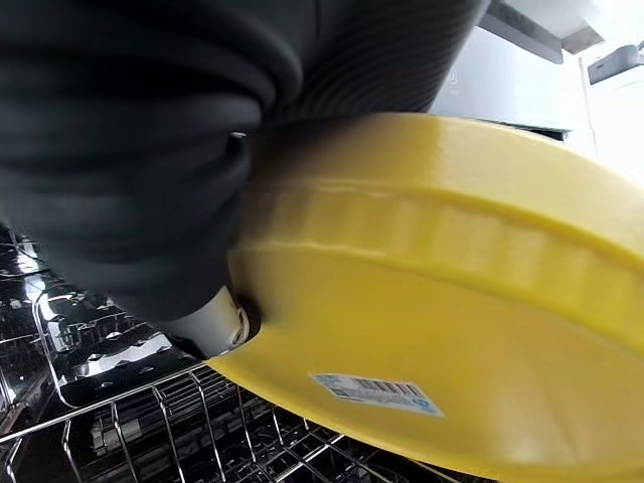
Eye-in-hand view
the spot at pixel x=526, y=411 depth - 12.4 centimetres
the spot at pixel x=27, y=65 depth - 3.8 centimetres
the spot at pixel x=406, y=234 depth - 7.0 centimetres
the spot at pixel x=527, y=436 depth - 14.1 centimetres
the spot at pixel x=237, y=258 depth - 9.6 centimetres
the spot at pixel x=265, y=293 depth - 11.1 centimetres
